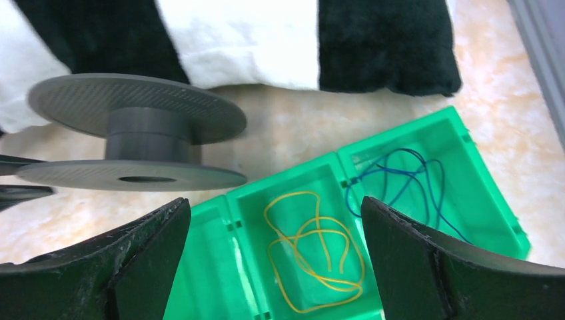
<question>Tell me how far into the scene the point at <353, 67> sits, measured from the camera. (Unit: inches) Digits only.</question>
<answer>10.9</answer>
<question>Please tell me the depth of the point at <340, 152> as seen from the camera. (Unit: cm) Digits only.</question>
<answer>28.5</answer>
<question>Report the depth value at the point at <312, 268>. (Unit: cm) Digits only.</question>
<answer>34.0</answer>
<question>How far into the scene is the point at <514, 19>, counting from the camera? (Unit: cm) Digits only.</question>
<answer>36.3</answer>
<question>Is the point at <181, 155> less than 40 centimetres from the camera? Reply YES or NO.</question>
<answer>YES</answer>
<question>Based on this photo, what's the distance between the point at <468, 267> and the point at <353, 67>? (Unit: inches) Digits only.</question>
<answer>9.5</answer>
